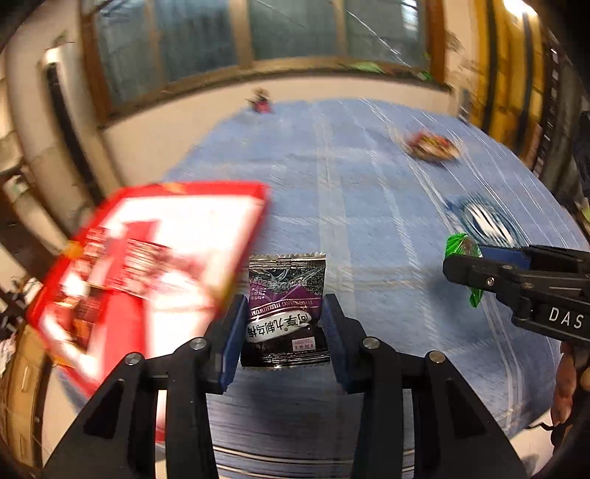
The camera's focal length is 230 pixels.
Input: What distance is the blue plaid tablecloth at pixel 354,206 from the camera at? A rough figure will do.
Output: The blue plaid tablecloth at pixel 354,206 sits about 26 cm away.
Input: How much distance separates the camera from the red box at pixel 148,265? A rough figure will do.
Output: Maybe 18 cm.
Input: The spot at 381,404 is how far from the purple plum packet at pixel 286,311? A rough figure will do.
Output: My estimate is 7 cm.
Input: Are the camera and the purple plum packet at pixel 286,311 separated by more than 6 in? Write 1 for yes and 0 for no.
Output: 0
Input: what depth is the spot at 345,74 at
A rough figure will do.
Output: I'd say 110 cm.
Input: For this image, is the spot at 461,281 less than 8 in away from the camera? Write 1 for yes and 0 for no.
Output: 1
